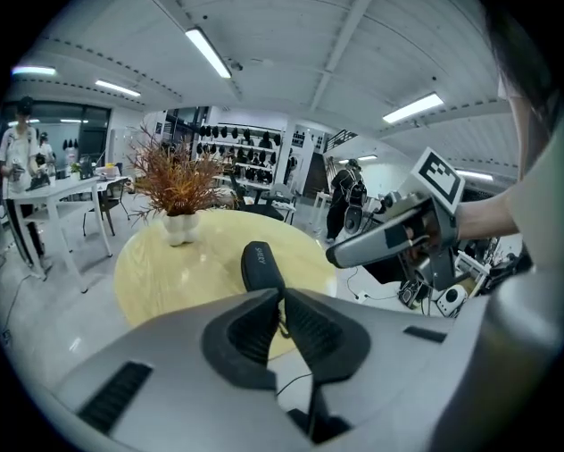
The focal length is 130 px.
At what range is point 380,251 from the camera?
0.110m

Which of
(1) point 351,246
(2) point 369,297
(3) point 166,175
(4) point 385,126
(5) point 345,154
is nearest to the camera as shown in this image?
(1) point 351,246

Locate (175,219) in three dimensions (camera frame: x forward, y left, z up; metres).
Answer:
(0.265, 0.248, 0.015)

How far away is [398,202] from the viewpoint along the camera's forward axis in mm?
143

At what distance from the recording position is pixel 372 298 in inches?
48.52

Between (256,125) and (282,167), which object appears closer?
(282,167)

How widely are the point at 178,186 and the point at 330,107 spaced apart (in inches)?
148.51

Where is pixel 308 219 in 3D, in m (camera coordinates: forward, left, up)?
(3.316, -0.658, 0.167)

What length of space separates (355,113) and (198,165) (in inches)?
148.08

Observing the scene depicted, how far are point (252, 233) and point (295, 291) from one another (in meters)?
0.374

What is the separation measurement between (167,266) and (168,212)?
0.123 m

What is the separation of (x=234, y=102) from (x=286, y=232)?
4.190 metres

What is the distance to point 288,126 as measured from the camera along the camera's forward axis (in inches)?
115.00

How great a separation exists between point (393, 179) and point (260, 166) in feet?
12.848

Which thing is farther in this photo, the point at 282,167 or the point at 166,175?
the point at 282,167

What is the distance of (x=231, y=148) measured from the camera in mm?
2672

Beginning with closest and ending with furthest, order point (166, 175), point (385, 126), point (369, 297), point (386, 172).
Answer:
point (166, 175)
point (369, 297)
point (385, 126)
point (386, 172)

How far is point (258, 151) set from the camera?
2.760 metres

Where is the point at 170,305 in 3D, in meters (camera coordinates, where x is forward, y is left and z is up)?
(0.161, 0.179, -0.128)

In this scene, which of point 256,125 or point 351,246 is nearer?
point 351,246

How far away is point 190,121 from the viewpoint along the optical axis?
3.586m

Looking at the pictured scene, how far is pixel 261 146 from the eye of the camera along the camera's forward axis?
2733 mm

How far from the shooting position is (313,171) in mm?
5021
